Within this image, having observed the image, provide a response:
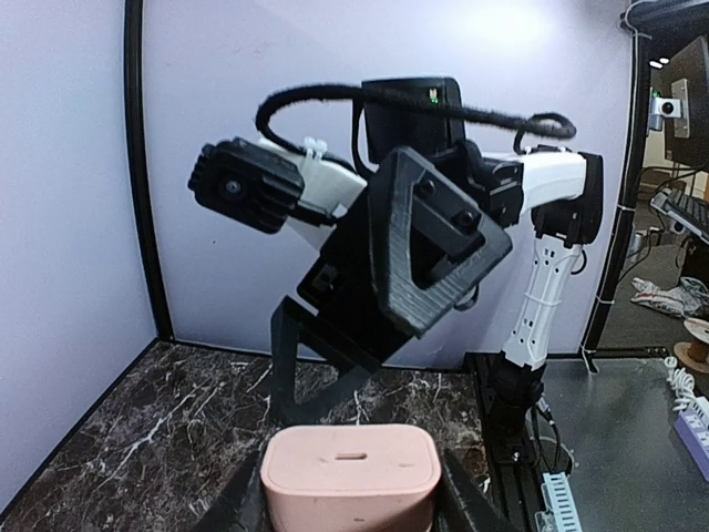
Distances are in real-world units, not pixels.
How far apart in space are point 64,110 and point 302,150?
606 mm

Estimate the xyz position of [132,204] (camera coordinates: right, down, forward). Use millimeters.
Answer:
(-470, -138, 744)

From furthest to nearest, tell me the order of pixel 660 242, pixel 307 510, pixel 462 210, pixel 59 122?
pixel 660 242, pixel 59 122, pixel 462 210, pixel 307 510

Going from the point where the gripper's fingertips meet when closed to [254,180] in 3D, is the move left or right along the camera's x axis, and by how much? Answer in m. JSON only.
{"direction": "left", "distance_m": 0.046}

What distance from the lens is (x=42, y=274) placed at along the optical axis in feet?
1.640

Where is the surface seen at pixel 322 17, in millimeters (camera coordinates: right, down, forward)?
(-40, -451, 586)

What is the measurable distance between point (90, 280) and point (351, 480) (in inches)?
29.14

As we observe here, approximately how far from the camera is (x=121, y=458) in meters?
0.492

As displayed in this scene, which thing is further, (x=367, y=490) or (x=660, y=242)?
(x=660, y=242)

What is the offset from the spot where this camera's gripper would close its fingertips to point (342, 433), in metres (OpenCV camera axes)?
(-0.003, -0.010, 0.001)

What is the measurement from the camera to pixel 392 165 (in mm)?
148

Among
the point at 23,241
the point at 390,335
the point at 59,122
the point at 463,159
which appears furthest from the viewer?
the point at 59,122

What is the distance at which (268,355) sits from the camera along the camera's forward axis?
0.794 m

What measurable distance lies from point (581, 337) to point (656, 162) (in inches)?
16.38

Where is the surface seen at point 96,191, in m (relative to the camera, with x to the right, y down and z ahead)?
(-0.485, -0.148, 0.625)

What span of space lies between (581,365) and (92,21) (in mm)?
1243

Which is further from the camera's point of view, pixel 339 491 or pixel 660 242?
pixel 660 242

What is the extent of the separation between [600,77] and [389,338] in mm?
695

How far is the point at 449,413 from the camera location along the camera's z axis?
2.059ft

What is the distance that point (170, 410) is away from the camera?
0.612m

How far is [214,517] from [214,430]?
599 millimetres

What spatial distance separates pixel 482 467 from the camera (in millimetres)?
509

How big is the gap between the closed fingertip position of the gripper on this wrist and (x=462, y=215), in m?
0.108

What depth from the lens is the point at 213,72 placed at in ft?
2.131

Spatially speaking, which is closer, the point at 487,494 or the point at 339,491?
the point at 339,491

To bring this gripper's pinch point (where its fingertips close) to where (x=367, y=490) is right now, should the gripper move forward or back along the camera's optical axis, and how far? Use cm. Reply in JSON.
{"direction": "back", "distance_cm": 1.8}

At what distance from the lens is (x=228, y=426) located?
59.3 centimetres
